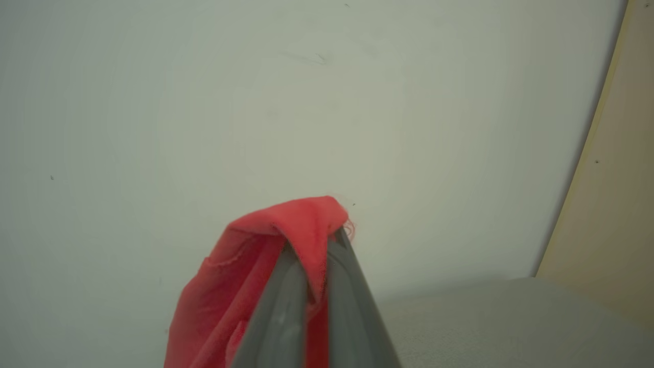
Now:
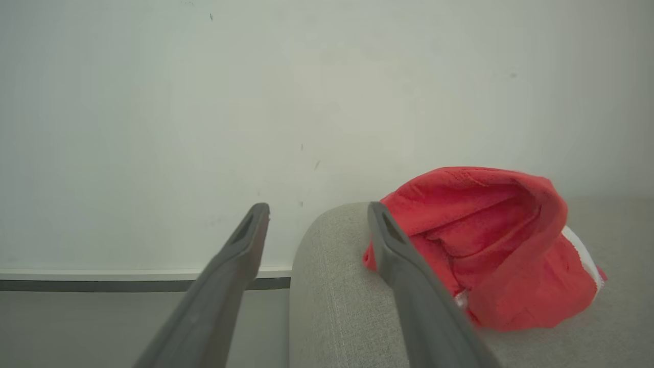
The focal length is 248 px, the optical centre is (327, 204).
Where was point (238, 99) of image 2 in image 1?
[108, 231]
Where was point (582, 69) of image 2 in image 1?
[429, 189]
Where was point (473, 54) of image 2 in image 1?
[333, 186]
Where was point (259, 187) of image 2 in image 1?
[136, 307]
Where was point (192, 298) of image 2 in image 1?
on the gripper
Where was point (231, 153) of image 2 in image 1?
[104, 278]
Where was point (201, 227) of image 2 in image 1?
[75, 348]
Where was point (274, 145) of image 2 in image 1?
[149, 269]
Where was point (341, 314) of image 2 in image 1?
out of view
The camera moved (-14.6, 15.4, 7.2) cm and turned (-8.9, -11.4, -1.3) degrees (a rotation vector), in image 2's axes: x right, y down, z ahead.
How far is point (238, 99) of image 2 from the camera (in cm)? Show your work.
Same point in image 1: (108, 231)
Lens distortion: too large to triangulate
Estimated depth ≈ 43.4 cm
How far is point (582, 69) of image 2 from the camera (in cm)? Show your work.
Same point in image 1: (429, 189)
Lens distortion: too large to triangulate
Estimated depth ≈ 46.1 cm
